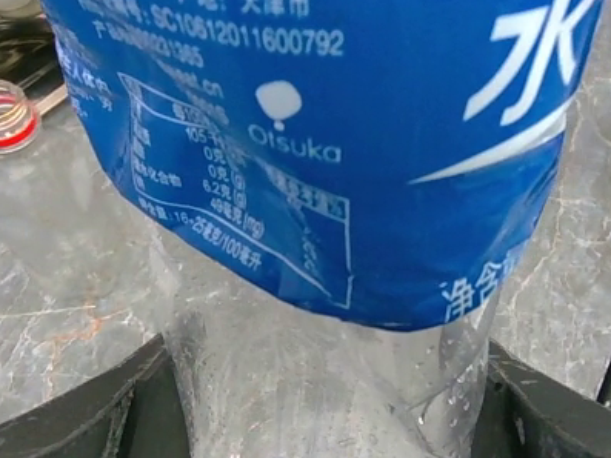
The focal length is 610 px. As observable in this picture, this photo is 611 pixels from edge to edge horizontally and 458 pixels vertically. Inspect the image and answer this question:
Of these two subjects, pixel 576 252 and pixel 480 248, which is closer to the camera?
pixel 480 248

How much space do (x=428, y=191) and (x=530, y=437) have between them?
1.85 inches

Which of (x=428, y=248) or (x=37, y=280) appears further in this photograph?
(x=37, y=280)

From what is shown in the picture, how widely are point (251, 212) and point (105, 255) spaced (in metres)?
0.360

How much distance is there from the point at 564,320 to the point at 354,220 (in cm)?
38.4

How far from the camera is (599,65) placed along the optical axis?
20.99 inches

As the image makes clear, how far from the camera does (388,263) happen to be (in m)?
0.067

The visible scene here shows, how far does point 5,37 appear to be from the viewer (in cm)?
47.5

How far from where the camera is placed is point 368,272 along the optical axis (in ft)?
0.223

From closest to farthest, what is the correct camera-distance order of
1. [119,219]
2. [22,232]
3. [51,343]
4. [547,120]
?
[547,120] < [22,232] < [51,343] < [119,219]

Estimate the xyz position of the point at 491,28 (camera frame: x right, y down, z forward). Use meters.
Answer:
(0.016, -0.017, 0.052)

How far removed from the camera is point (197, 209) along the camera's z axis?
0.077m

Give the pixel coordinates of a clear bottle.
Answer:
(316, 409)

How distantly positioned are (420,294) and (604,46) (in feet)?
1.870

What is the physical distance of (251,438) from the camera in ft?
0.372

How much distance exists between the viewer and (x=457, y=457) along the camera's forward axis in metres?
0.113

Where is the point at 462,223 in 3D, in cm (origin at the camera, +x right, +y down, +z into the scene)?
(1.7, -0.1, 6.4)

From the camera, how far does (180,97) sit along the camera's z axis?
6.6 cm
